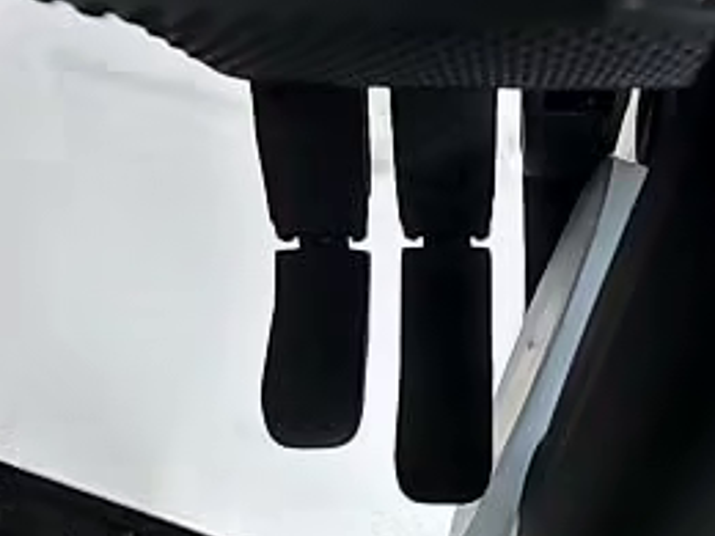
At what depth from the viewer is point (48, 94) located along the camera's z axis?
96.9cm

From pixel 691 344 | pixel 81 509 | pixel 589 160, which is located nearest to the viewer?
pixel 691 344

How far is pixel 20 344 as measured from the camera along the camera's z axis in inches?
37.09

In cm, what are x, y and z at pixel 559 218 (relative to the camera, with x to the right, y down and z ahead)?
(2.8, -0.7, 11.2)

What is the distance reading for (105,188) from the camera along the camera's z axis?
0.932 metres

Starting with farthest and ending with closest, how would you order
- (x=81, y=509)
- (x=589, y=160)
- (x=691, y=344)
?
(x=81, y=509), (x=589, y=160), (x=691, y=344)

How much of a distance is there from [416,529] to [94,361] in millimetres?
385

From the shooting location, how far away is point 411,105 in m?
0.122

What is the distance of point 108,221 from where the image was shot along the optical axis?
92.6 centimetres

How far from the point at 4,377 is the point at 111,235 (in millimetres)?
194

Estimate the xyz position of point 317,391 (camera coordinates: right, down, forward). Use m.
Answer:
(-0.006, 0.021, 0.140)

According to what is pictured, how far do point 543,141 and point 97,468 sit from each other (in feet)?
2.839

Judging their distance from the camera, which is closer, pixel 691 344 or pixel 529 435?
pixel 691 344

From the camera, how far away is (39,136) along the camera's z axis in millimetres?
966

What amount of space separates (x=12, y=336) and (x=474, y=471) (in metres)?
0.904

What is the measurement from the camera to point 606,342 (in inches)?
2.13

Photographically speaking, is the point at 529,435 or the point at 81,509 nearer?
the point at 529,435

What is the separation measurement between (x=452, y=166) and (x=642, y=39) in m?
0.066

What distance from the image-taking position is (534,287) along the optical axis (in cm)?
11.6

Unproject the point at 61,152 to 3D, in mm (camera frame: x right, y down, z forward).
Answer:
(-308, -122, 955)

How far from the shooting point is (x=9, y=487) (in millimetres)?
930
